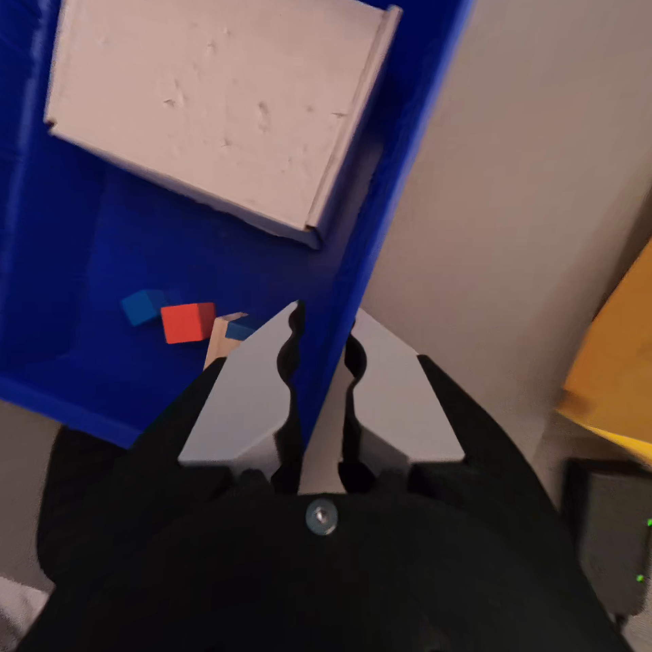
Operator: Looking at this photo, is the spot at (518, 397) farther from the camera than the spot at (192, 171)? Answer yes or no.
Robot: yes
Operator: Report the point-to-point distance between the spot at (375, 91) and the spot at (518, 397). I need it in centimetres.
Robot: 22.0
Operator: I want the one farther from the camera, the spot at (375, 91) or the spot at (98, 281).
Robot: spot at (98, 281)
Operator: Please identify which of the spot at (273, 469) and the spot at (155, 157) is nearest the camera.
Robot: spot at (273, 469)
Operator: How far apart, point to point, are the spot at (155, 157) and the spot at (98, 281) (centimetres)?
Robot: 12.3
